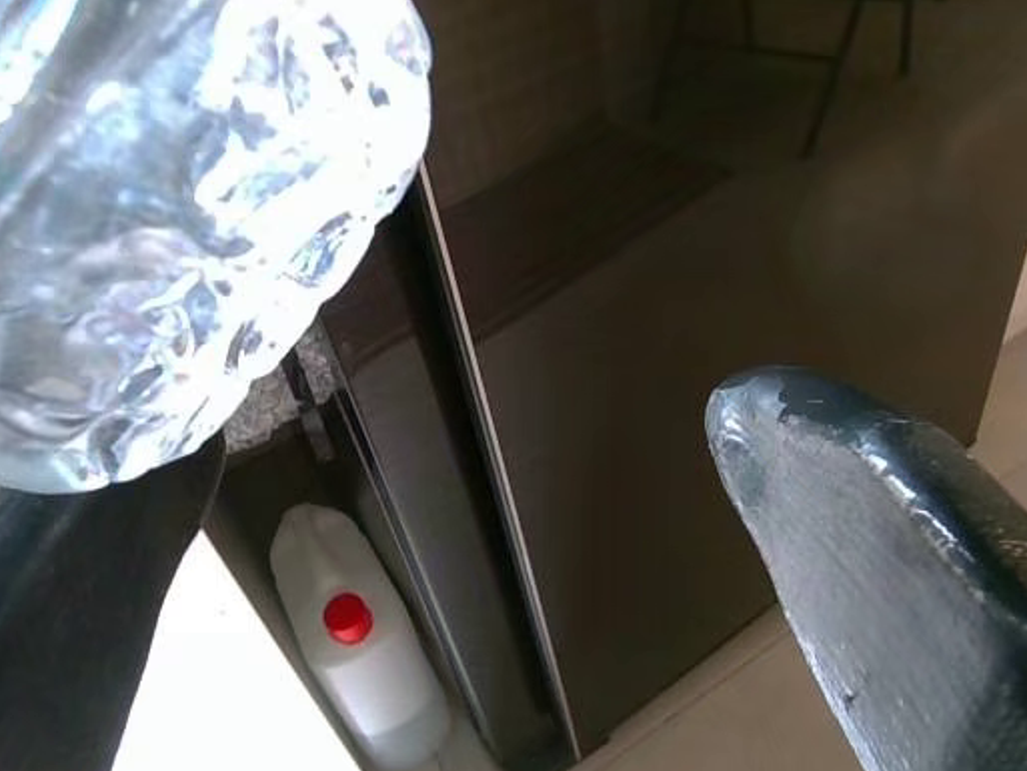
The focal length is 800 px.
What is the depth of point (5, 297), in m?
0.070
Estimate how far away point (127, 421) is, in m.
0.078
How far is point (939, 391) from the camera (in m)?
0.829
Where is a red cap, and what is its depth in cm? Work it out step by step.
Position in the image: (347, 615)
Endpoints: (329, 601), (365, 636)
Apparent size = √((365 - 329)² + (636 - 601)²) = 50 px
Physical size ≈ 4.2 cm
Depth = focal length × physical size / apparent size = 800 × 4.2 / 50 = 67.2 cm
